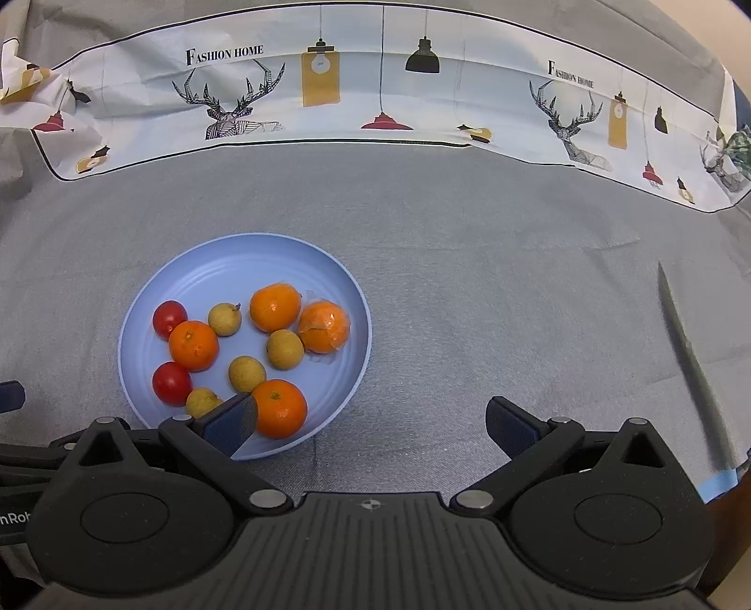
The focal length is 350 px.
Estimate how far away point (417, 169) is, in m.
0.422
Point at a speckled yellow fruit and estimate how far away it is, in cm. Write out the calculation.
Pixel: (225, 318)
Opposite edges: (224, 302), (224, 336)
Size in pixels = 336 - 302 = 34 px
Actual size ≈ 2.6 cm
Distance from the camera = focal length * actual size / size in pixels = 350 * 2.6 / 34 = 26.8 cm
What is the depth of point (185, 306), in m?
0.274
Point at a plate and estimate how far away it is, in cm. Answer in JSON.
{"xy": [223, 270], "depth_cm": 29.8}
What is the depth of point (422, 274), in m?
0.324
